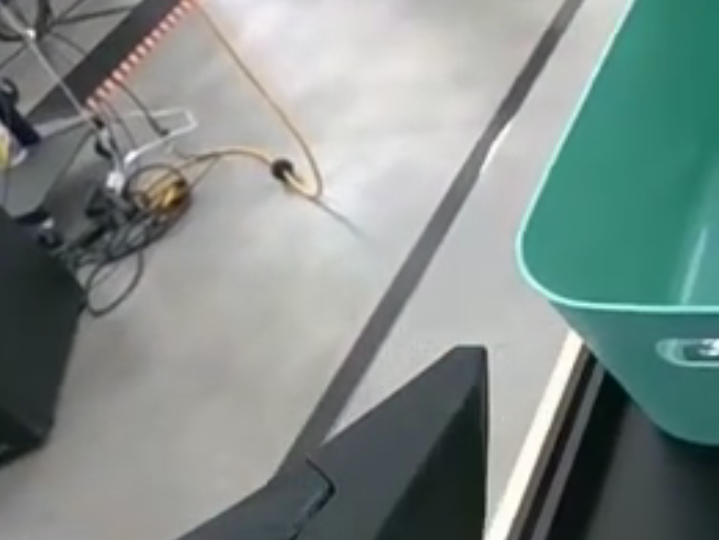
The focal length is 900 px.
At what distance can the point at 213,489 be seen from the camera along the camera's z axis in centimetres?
188.2

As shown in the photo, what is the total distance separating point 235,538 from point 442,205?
7.056 feet

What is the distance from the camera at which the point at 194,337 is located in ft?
7.627

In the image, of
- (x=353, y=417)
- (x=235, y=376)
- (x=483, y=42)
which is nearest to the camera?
(x=353, y=417)

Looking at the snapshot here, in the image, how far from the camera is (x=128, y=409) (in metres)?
2.248

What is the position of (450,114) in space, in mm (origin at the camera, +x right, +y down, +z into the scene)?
(258, -436, 2488)

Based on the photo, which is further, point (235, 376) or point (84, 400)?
point (84, 400)

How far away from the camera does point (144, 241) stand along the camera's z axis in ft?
9.344

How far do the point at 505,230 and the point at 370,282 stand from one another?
1.122 ft

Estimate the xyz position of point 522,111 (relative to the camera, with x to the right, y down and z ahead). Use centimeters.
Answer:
(42.9, -41.9, 231.5)

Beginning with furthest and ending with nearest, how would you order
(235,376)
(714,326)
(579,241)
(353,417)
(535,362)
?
(235,376) → (353,417) → (535,362) → (579,241) → (714,326)

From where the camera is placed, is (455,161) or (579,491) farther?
(455,161)

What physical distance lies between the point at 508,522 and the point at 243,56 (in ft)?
10.855

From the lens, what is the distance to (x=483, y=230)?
203.7 cm

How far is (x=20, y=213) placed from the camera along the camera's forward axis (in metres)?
3.092

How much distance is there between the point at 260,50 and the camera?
3511 millimetres

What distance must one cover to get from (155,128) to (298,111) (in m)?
0.636

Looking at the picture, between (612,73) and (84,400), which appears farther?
(84,400)

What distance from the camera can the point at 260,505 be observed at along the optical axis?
7.0cm

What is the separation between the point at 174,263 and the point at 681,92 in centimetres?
228.2

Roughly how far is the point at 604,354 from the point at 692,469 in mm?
85

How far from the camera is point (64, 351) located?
2.543 m

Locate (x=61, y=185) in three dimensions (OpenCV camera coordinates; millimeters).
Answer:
(-953, -284, 3211)
